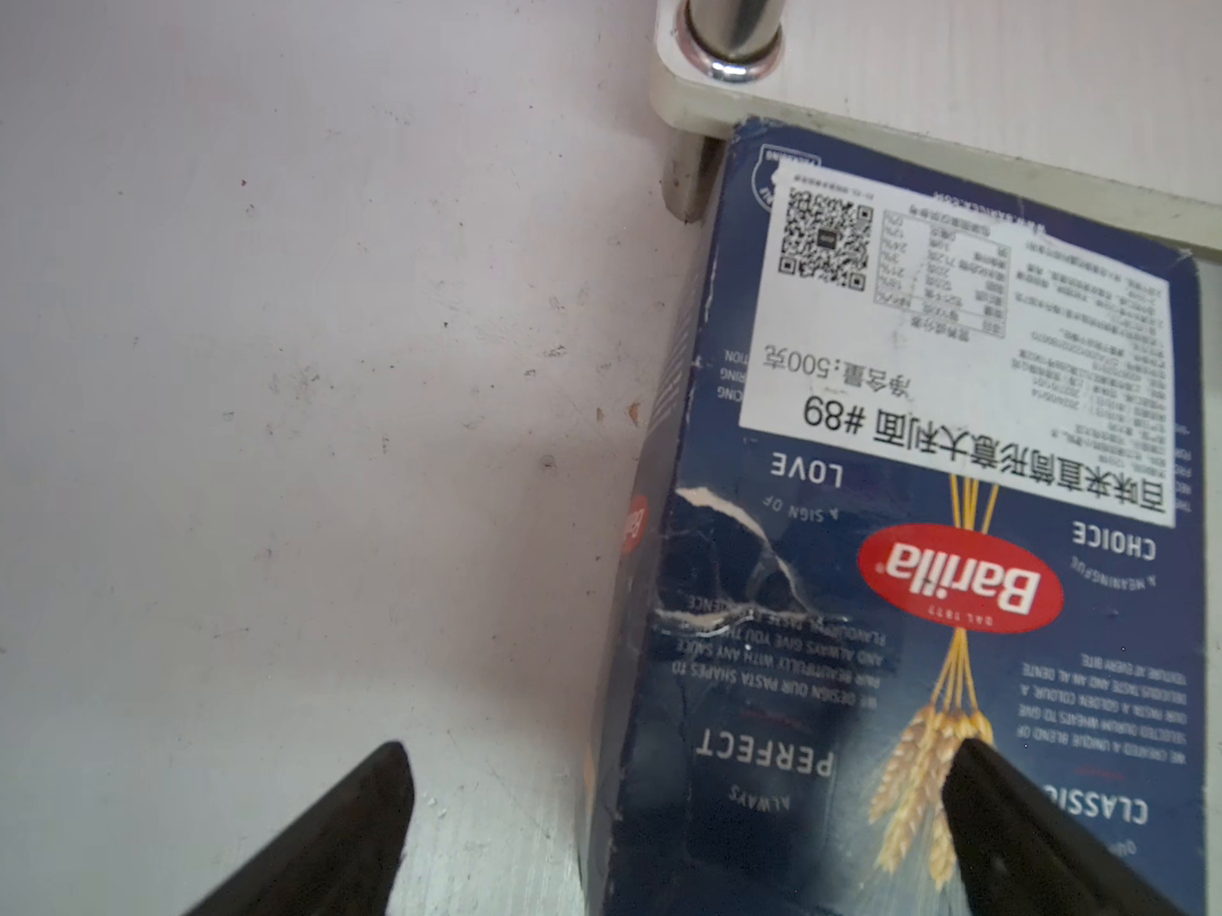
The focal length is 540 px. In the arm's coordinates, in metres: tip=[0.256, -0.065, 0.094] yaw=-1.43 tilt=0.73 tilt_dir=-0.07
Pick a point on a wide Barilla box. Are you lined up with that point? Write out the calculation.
Wide Barilla box: at (913, 568)
Spot straight below the gripper: (661, 753)
Error right in the image ≈ 0.057 m
Error up in the image ≈ 0.035 m
Image right, in the arm's axes = (cos(yaw), sin(yaw)) = (cos(-1.43), sin(-1.43)) = (0.140, -0.990)
Image up, in the arm's axes = (-sin(yaw), cos(yaw)) = (0.990, 0.140)
Move = error right × image right + error up × image up = 0.057 × (0.140, -0.990) + 0.035 × (0.990, 0.140) = (0.043, -0.052) m
Target = tip + move = (0.256, -0.065) + (0.043, -0.052) = (0.299, -0.117) m
Distance to move = √(0.043² + (-0.052)²) = 0.067 m
Lined up (within 0.02 m)? 0.067 ≥ 0.02, so no
